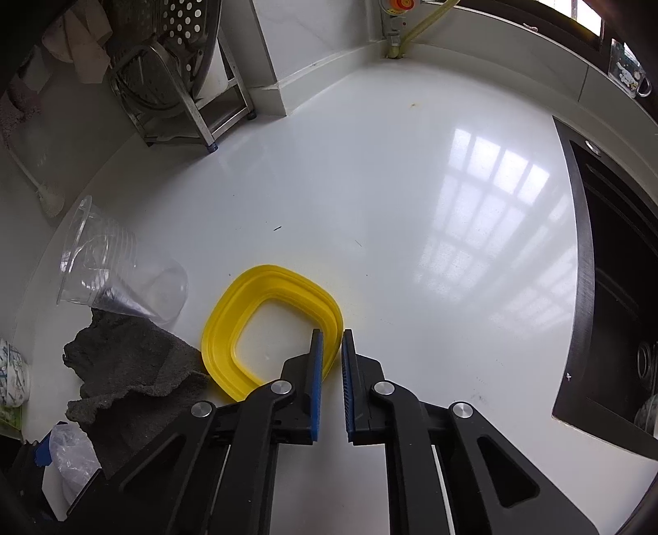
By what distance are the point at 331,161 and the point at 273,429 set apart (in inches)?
7.73

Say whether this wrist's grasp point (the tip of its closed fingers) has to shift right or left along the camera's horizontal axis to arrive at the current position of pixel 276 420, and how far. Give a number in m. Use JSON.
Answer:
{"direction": "left", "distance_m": 0.017}

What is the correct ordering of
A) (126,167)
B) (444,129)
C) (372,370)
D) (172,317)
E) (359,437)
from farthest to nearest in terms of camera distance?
(126,167)
(444,129)
(172,317)
(372,370)
(359,437)

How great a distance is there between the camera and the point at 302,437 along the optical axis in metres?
0.065

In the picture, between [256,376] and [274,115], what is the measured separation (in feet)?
0.928

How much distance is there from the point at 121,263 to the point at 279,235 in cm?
10.7

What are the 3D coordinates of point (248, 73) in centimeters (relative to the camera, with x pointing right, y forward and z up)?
(-9.7, 21.1, 24.4)

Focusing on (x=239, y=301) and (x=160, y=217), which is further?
(x=160, y=217)

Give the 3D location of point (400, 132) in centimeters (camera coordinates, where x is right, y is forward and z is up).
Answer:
(6.8, 20.7, 14.2)

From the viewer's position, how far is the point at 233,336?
140 mm

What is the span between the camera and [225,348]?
13.6 cm

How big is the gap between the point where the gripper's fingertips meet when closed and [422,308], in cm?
5.5

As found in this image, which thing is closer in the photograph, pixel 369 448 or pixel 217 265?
pixel 369 448

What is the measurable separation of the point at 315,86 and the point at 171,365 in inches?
13.28

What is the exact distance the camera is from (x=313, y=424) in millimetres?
68

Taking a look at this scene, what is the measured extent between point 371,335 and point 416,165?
142 mm

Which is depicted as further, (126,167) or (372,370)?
(126,167)

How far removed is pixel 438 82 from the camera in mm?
263

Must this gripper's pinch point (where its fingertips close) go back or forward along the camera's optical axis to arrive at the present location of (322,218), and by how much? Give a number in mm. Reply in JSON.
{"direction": "forward", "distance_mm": 41}

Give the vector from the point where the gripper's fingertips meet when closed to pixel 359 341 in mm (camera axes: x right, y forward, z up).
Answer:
(15, 2, 4)

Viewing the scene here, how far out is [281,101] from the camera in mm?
231

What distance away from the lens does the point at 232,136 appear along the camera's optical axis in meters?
0.249

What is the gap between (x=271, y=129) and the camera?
0.240 metres

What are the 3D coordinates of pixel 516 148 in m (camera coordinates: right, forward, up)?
(0.197, 0.185, 0.140)

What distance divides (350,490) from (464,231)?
0.171 metres

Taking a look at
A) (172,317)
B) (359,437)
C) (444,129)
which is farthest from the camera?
(444,129)

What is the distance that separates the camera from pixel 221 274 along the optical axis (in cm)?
16.3
